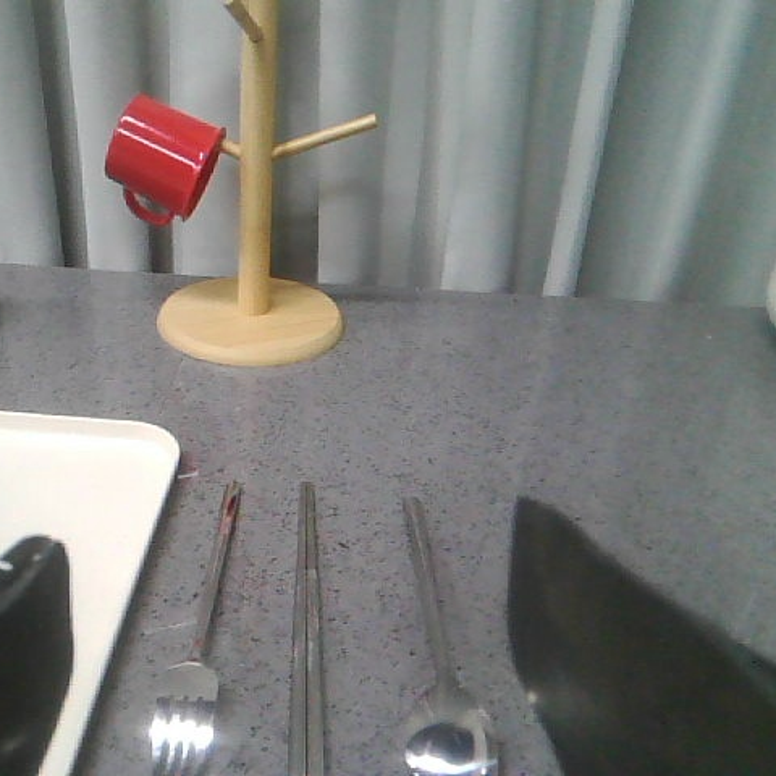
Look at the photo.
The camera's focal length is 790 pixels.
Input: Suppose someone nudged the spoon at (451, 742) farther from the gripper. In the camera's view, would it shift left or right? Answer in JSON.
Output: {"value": "right"}
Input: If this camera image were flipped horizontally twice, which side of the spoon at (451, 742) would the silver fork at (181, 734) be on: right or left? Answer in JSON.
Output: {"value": "left"}
